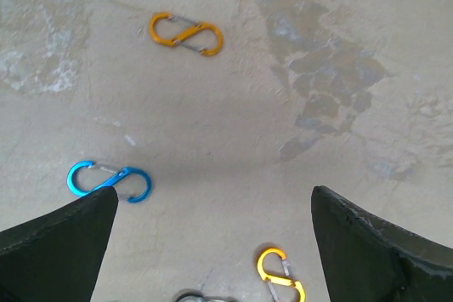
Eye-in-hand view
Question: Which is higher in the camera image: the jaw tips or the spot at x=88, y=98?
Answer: the spot at x=88, y=98

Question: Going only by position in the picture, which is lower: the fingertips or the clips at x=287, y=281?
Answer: the clips at x=287, y=281

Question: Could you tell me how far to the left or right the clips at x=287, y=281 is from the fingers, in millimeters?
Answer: right by 49 mm

